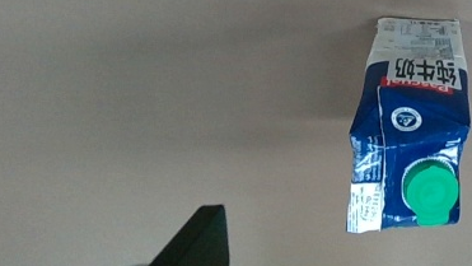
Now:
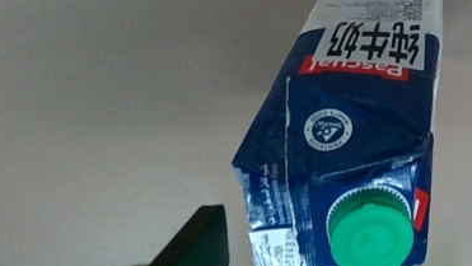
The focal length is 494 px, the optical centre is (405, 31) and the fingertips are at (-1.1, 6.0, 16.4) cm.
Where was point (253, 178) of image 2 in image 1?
[363, 144]
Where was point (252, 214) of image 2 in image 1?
[356, 170]
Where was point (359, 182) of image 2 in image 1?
[425, 154]
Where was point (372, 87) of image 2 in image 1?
[430, 95]
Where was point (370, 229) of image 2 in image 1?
[432, 184]
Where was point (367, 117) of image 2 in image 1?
[430, 113]
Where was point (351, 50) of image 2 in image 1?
[412, 74]
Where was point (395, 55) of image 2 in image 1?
[441, 79]
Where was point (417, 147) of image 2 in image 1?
[463, 132]
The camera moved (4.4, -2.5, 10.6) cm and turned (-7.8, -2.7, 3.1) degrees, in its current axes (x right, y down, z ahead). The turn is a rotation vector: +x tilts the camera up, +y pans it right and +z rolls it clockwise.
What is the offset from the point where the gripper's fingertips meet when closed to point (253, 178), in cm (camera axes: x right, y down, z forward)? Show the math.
Match in image 1: (363, 144)
Lens distortion: small
Corrected for the turn = (363, 144) rotated by (7.8, 2.7, -3.1) degrees = (391, 76)
Parallax in x = 391 − 253 = 138 px
Pixels from centre = 391 − 405 = -14 px
Depth = (focal length × move right − pixels from centre × move ahead) / parallax = (494 × 4.4 − (-14) × 10.6) / 138 = (2173.6 − (-148.4)) / 138 = 2322 / 138 = 16.8 cm
Right of the camera = (x − centre x) × depth / focal length = (253 − 405) × 16.8 / 494 = -5.2 cm
Down from the camera = (y − centre y) × depth / focal length = (178 − 31) × 16.8 / 494 = 5.0 cm
From the fingertips = (right, down, depth) − fingertips = (-5.2, 5.0, 16.8) − (-1.1, 6.0, 16.4) = (-4.1, -1.0, 0.4) cm
Between the fingers? maybe
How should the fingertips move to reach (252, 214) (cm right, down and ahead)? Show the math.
Match in image 1: (356, 170)
Lens distortion: small
Corrected for the turn = (356, 170) rotated by (7.8, 2.7, -3.1) degrees = (386, 101)
Parallax in x = 386 − 252 = 134 px
Pixels from centre = 386 − 405 = -19 px
Depth = (focal length × move right − pixels from centre × move ahead) / parallax = (494 × 4.4 − (-19) × 10.6) / 134 = (2173.6 − (-201.4)) / 134 = 2375 / 134 = 17.7 cm
Right of the camera = (x − centre x) × depth / focal length = (252 − 405) × 17.7 / 494 = -5.5 cm
Down from the camera = (y − centre y) × depth / focal length = (214 − 31) × 17.7 / 494 = 6.6 cm
From the fingertips = (right, down, depth) − fingertips = (-5.5, 6.6, 17.7) − (-1.1, 6.0, 16.4) = (-4.4, 0.6, 1.3) cm
Between the fingers? maybe
